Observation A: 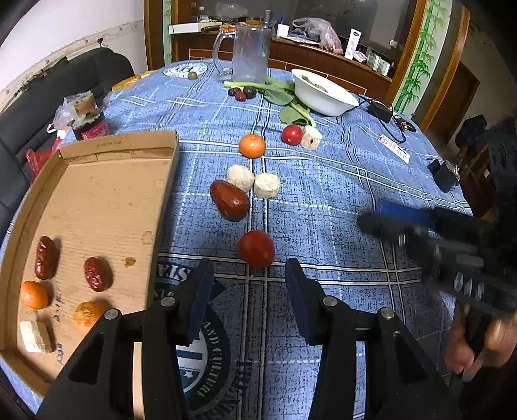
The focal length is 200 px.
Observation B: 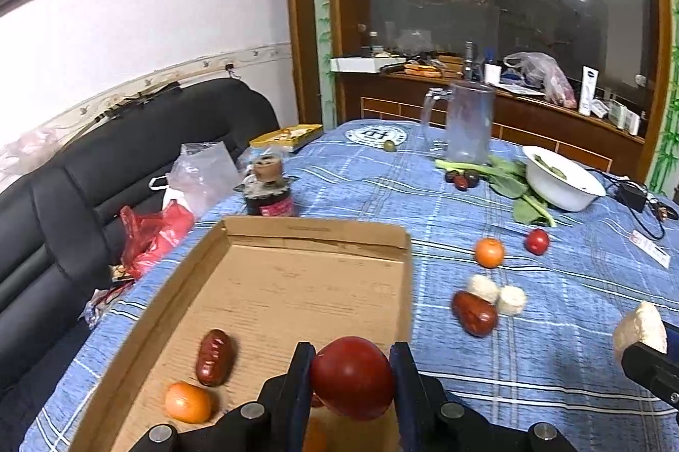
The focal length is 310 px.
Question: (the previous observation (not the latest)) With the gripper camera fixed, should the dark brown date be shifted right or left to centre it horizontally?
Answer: right

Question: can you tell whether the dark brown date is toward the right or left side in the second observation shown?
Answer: right

